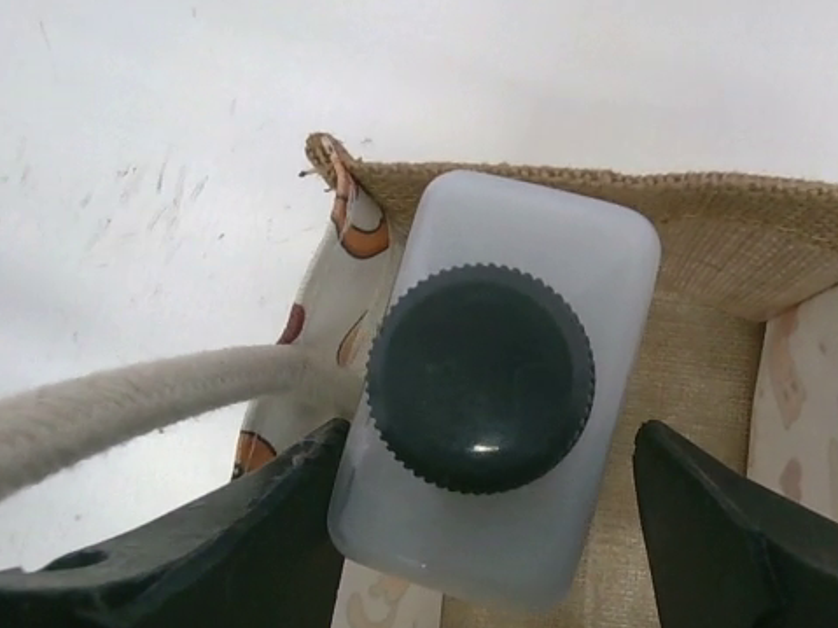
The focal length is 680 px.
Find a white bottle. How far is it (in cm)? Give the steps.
Pixel: (614, 280)
Edges: (439, 590), (548, 189)
Apparent span = sqrt((548 - 439)^2 + (590 - 189)^2) = 416 px
Actual span ≈ 7.3 cm
Depth = focal length * actual span / apparent span = 680 * 7.3 / 416 = 11.9 cm
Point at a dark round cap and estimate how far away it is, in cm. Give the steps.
Pixel: (480, 376)
Edges: (423, 478), (540, 283)
Apparent span = sqrt((540 - 423)^2 + (478 - 283)^2) = 227 px
Actual span ≈ 3.5 cm
Depth = focal length * actual span / apparent span = 680 * 3.5 / 227 = 10.5 cm
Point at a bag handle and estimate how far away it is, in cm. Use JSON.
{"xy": [98, 420], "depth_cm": 8.4}
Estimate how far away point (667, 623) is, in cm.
12.2
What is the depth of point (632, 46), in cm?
29.0
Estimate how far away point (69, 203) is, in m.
0.316
